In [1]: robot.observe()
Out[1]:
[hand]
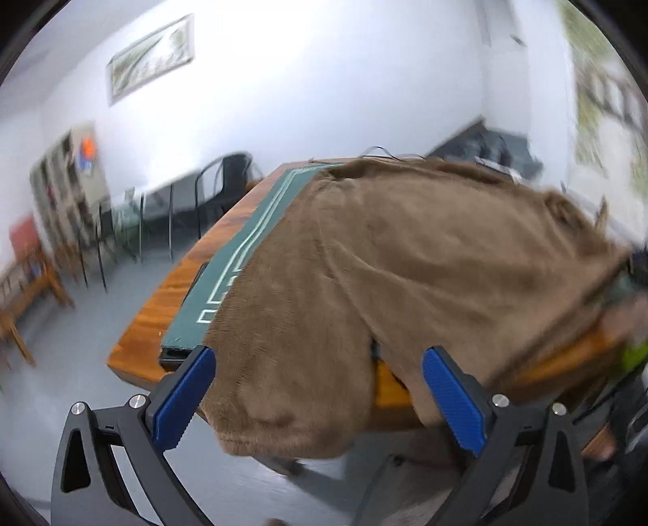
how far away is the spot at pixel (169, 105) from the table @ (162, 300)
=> 2.69 metres
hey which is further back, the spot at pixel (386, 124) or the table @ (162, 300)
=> the spot at pixel (386, 124)
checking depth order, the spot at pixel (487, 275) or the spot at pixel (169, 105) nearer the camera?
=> the spot at pixel (487, 275)
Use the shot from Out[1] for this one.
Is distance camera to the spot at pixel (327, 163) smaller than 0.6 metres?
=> no
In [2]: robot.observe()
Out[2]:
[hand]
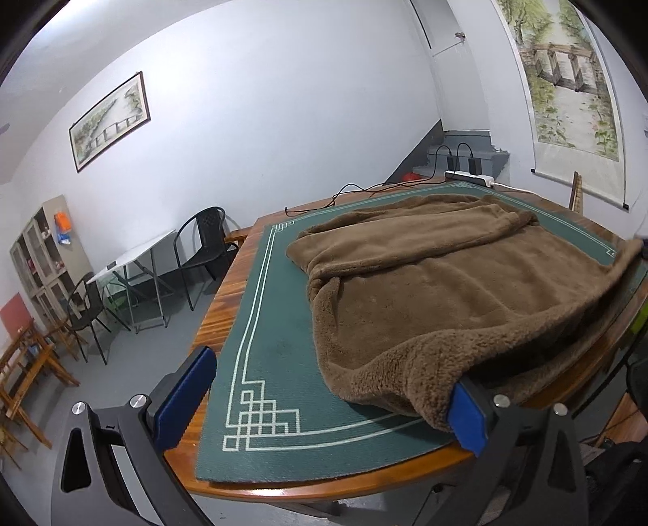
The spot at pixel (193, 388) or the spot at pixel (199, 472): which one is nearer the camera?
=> the spot at pixel (193, 388)
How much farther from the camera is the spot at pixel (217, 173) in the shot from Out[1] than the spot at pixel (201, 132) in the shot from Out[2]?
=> 0.38 metres
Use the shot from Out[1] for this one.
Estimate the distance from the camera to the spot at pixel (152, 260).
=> 2.08 metres
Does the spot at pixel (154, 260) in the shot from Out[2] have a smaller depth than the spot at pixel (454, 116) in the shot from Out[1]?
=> no
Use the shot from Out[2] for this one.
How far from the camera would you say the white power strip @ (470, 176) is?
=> 0.77 metres
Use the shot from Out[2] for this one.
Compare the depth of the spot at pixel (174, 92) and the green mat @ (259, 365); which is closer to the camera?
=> the green mat @ (259, 365)
